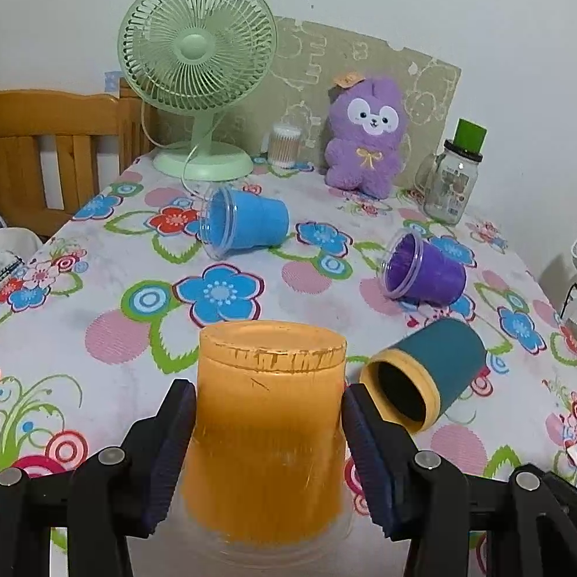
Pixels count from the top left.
Operator: Making a collage where they overlap and the real depth order is kept, which of the purple cup at x=426, y=277 or the purple plush toy goes behind?
[A] the purple cup [B] the purple plush toy
Robot: [B]
Operator: To bring the green lid horizontally closer to the green desk fan, is moving it rightward in the image the wrong way?
[A] yes [B] no
Robot: [A]
Operator: If rows were numbered upward starting from the bottom edge, which of the blue cup at x=248, y=230 or the orange cup at x=269, y=431 would be in a higher-numbered row?
[A] the blue cup [B] the orange cup
Robot: [A]
Operator: If objects were handed over in order from the top of the image to the bottom, which of the green desk fan or the orange cup at x=269, y=431 would be handed over last?
[A] the orange cup [B] the green desk fan
Robot: [A]
Operator: Would the purple cup at x=426, y=277 have to move leftward in the image to sit directly above or below the green desk fan?
[A] no [B] yes
Robot: [B]
Operator: Putting the purple plush toy and the orange cup at x=269, y=431 in a lunchbox without changing their sideways order in the image, on which side does the orange cup at x=269, y=431 end up: left or right?
[A] right [B] left
Robot: [B]
